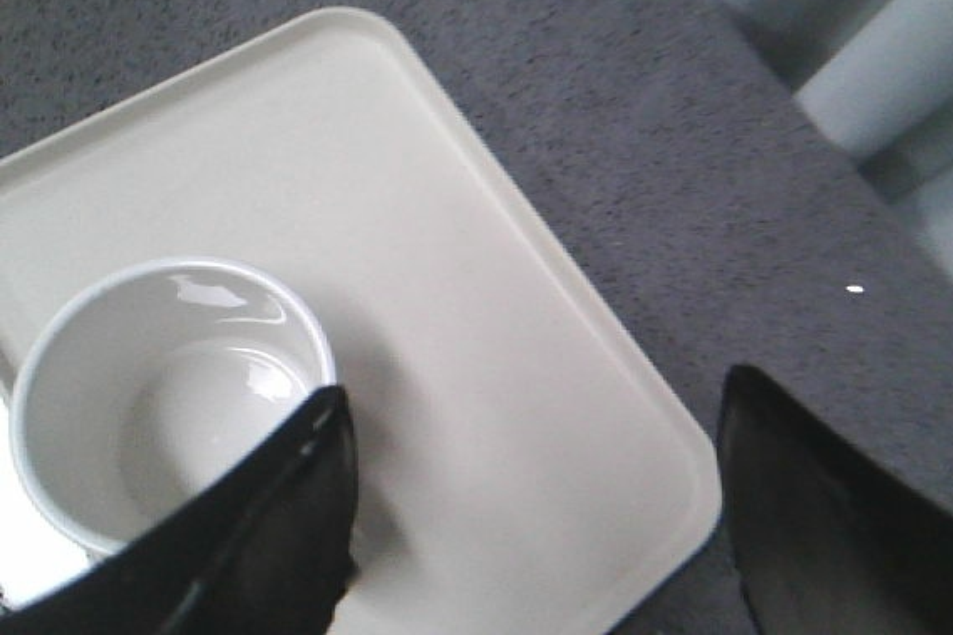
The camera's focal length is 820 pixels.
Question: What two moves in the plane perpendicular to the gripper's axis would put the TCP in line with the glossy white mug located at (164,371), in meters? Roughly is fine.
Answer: Left by 0.15 m; down by 0.10 m

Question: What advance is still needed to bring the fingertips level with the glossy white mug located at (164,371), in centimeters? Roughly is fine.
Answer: 19 cm

